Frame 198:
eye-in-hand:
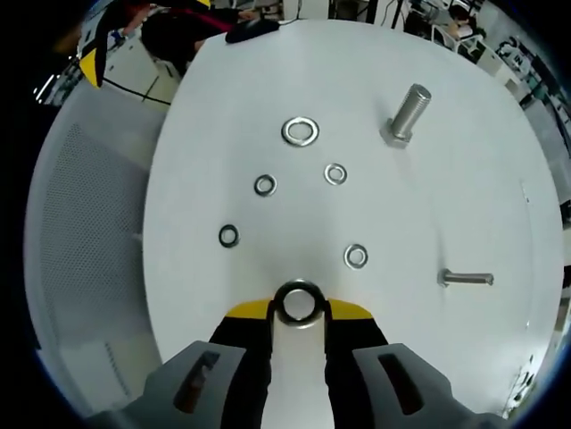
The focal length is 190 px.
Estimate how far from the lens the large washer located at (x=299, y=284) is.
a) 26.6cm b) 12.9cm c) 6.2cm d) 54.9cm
b
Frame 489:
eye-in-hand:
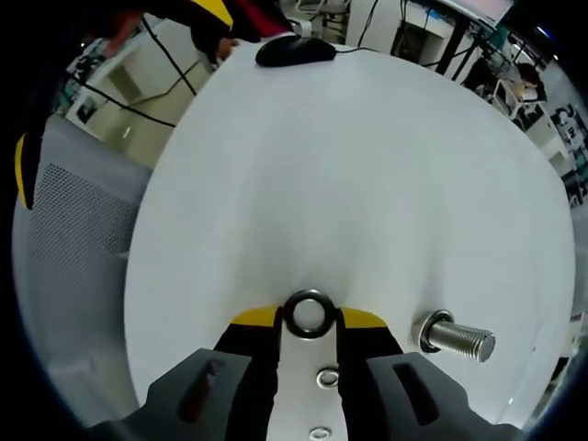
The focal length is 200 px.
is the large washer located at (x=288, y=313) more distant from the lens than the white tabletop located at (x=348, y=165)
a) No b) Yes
a
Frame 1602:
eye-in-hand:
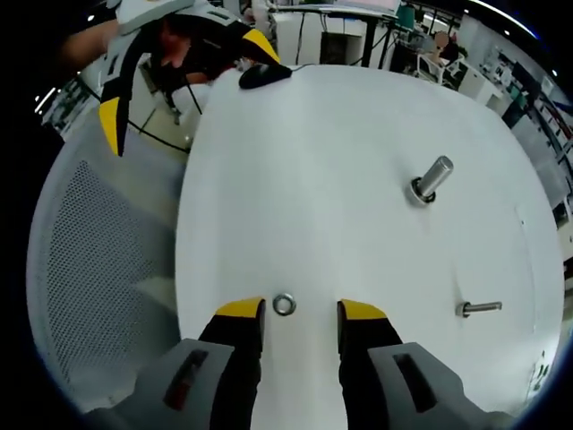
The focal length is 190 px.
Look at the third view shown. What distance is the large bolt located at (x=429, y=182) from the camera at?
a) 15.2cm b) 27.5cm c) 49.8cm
a
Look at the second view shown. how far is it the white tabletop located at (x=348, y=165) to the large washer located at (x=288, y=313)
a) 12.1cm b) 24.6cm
a
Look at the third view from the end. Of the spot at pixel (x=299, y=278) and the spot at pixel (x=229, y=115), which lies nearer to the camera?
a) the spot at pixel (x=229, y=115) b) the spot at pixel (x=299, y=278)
b
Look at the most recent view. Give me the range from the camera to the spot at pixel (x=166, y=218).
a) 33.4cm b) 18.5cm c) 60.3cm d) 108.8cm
b
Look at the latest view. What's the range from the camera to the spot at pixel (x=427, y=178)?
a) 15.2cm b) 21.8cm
a
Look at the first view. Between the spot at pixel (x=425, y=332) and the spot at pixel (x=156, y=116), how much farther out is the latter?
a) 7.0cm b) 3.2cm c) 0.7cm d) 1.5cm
a
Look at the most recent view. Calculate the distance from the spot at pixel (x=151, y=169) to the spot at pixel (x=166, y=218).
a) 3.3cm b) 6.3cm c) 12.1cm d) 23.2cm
b
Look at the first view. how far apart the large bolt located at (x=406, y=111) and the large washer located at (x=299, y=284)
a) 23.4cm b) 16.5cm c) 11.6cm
b
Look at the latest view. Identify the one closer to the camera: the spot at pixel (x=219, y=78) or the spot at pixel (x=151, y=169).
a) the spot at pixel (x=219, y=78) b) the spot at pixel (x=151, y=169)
b
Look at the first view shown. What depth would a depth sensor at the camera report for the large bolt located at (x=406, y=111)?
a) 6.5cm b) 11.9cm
b
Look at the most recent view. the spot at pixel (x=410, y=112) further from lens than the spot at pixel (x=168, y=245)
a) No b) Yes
b
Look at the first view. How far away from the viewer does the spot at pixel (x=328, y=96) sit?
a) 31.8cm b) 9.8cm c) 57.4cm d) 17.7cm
d
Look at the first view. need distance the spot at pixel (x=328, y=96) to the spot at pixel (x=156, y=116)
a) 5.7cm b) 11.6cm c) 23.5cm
c
